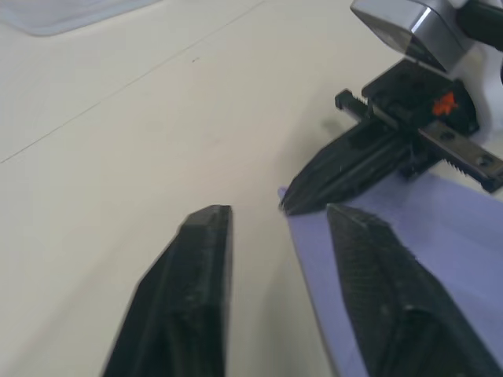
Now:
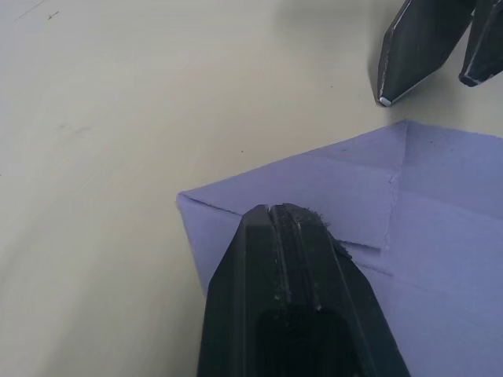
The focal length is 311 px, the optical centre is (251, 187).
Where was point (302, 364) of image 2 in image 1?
on the gripper
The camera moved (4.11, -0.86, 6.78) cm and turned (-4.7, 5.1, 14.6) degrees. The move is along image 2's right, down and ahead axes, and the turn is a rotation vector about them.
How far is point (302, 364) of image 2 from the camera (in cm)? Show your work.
Same point in image 1: it moves with the camera, so can't triangulate
Estimated depth ≈ 5.4 cm
